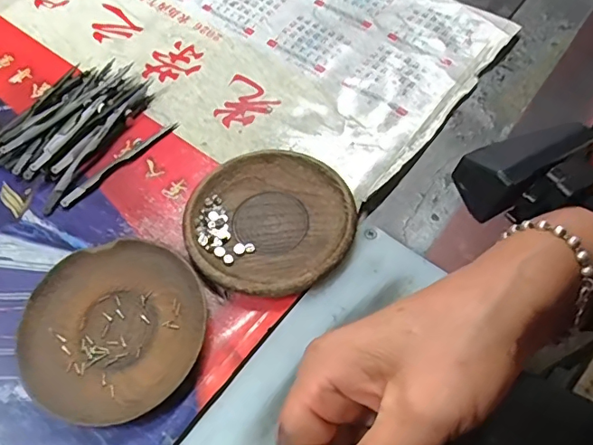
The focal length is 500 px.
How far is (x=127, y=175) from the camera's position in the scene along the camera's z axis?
38.0 cm

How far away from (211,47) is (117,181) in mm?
156

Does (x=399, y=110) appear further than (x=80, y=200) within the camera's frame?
Yes

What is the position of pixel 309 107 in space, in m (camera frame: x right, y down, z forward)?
(0.010, -0.094, 0.412)

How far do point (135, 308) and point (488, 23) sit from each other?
1.244ft

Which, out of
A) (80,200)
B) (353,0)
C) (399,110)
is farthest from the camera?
(353,0)

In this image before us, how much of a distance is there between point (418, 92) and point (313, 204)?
143 mm

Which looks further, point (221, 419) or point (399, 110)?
point (399, 110)

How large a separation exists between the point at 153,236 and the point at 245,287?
0.084 m

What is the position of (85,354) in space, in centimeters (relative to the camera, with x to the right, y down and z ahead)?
(-13.1, 8.2, 30.5)

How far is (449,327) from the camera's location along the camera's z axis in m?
0.192

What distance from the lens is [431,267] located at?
33.6cm

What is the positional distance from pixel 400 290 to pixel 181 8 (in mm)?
337

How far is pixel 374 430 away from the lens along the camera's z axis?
0.193m

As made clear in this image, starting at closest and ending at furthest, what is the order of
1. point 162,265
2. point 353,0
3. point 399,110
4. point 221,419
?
point 221,419 < point 162,265 < point 399,110 < point 353,0

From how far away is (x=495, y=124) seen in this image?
1.332 feet

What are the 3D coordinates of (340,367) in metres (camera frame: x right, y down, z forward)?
(0.017, 0.057, 0.199)

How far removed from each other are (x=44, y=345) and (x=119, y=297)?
0.053 meters

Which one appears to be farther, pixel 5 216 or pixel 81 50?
pixel 81 50

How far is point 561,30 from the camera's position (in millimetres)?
462

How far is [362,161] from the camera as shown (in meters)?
0.384

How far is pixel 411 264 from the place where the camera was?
1.106ft

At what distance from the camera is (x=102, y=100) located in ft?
1.298
